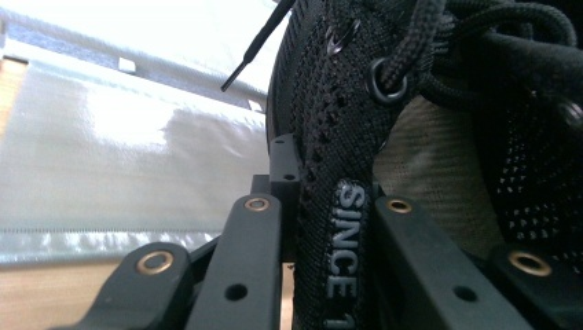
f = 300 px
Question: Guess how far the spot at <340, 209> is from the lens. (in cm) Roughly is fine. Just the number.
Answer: 7

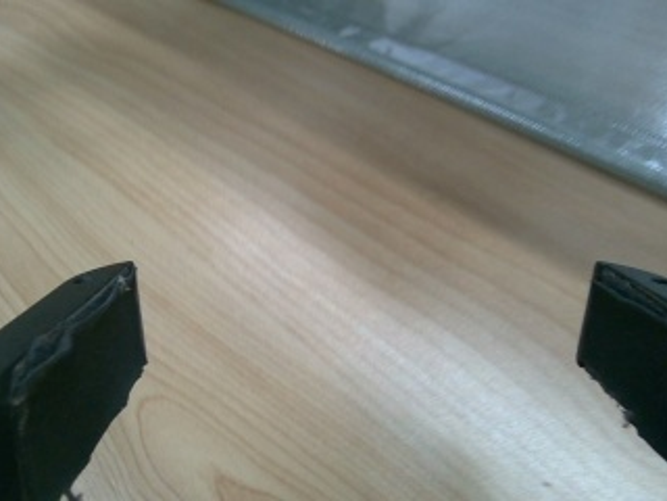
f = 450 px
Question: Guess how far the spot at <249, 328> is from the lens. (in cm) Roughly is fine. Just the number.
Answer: 18

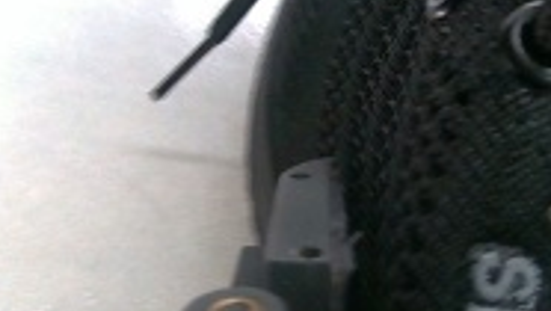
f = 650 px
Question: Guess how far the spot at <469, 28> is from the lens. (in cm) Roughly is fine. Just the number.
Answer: 7

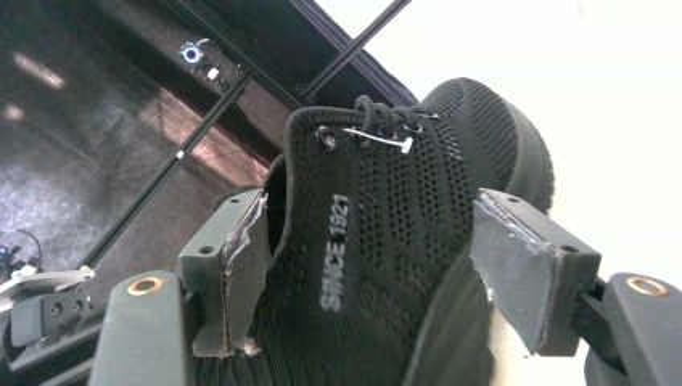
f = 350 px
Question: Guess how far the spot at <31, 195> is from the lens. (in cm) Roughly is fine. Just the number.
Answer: 103

